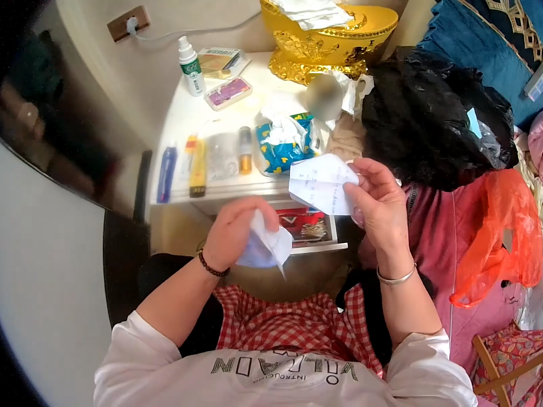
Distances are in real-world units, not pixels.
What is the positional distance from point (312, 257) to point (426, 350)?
32.61 inches

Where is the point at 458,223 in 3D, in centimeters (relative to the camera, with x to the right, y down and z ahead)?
(37.7, 4.0, 29.9)

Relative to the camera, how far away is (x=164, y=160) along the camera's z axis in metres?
0.343

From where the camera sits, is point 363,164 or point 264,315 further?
point 264,315

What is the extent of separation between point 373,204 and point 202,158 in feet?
0.927

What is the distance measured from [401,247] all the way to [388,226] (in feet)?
0.115

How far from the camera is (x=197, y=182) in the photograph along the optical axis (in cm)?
33.2

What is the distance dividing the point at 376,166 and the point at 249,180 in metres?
0.195

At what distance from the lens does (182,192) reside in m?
0.345

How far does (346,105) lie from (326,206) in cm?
16.8

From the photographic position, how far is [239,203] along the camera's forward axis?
0.879 ft

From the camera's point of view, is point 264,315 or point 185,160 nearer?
point 185,160

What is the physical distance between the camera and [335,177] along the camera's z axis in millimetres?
266

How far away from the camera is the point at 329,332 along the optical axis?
1.232 feet

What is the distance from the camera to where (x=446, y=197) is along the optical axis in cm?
32.0

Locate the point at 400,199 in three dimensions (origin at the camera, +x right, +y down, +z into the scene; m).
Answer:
(0.162, -0.006, 0.229)

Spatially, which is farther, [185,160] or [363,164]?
[185,160]

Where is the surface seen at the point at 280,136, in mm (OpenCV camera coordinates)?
(13, -103, 314)

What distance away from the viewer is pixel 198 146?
0.356 metres

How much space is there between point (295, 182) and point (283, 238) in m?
0.081

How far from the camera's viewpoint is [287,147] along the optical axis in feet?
1.052
